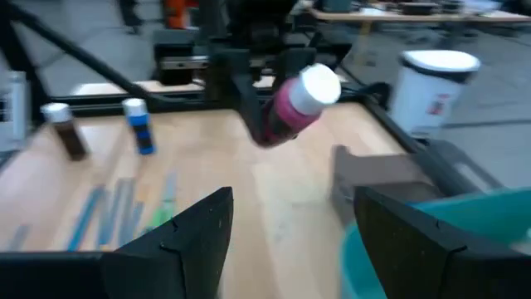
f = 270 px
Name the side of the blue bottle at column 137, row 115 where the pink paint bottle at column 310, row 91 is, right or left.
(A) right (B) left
(A) right
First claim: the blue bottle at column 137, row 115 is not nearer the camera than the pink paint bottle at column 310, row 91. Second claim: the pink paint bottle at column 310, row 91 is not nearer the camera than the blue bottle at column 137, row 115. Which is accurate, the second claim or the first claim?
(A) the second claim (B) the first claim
(B) the first claim
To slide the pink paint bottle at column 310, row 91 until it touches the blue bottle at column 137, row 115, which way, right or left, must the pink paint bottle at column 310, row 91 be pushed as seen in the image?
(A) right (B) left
(B) left
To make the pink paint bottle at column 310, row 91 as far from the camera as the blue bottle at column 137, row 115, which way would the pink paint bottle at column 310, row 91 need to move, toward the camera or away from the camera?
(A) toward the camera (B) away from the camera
(B) away from the camera
